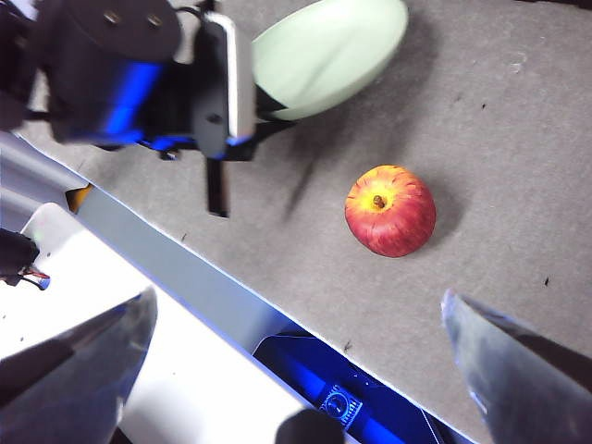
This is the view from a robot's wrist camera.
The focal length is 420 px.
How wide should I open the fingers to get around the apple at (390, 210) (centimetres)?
7.3 cm.
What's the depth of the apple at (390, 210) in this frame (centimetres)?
31.3 cm.
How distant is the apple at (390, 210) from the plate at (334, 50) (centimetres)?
18.8 cm.
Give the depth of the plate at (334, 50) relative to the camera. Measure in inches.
16.1 in.
